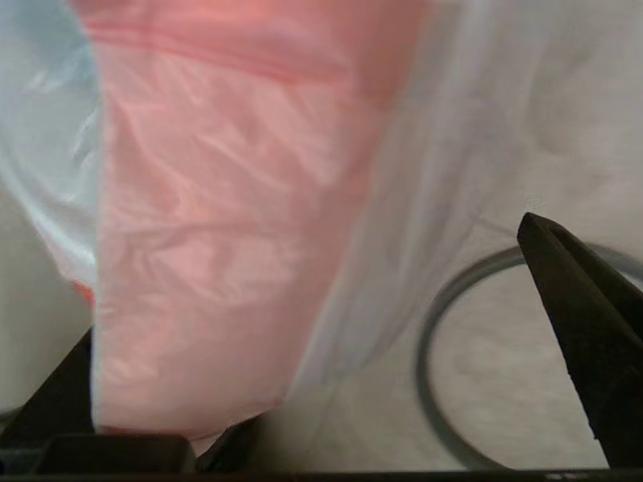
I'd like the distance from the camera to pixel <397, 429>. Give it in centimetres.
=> about 46 cm
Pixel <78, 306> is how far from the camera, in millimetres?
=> about 598 mm
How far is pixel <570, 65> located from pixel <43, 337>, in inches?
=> about 29 in
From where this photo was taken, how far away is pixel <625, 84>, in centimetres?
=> about 31 cm
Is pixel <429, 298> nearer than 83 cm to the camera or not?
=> yes
